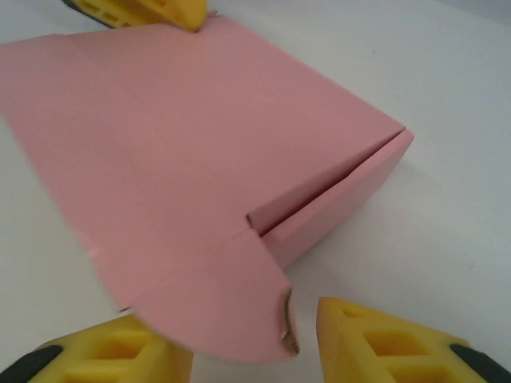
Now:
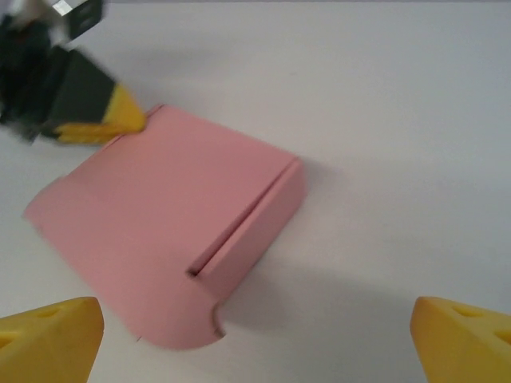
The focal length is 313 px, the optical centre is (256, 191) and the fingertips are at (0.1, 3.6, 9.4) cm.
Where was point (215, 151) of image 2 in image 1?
[294, 85]
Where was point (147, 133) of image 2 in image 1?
[201, 37]
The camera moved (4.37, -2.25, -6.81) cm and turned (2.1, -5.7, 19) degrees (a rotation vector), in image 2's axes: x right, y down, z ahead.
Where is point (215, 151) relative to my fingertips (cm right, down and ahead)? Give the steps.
In image 1: (294, 85)
Lens distortion: small
With the camera's turn undone = (294, 85) rotated by (-2.1, 5.7, -19) degrees = (290, 85)
Parallax in x = 290 − 215 = 75 px
Pixels from centre = 290 − 256 = 34 px
Depth = (focal length × move right − pixels from centre × move ahead) / parallax = (313 × 4.37 − 34 × (-6.81)) / 75 = (1367.81 − (-231.54)) / 75 = 1599.35 / 75 = 21.3 cm
Right of the camera = (x − centre x) × depth / focal length = (215 − 256) × 21.3 / 313 = -2.8 cm
Down from the camera = (y − centre y) × depth / focal length = (151 − 191) × 21.3 / 313 = -2.7 cm
From the fingertips = (right, down, depth) − fingertips = (-2.8, -2.7, 21.3) − (0.1, 3.6, 9.4) = (-2.9, -6.3, 11.9) cm
Between the fingers? no
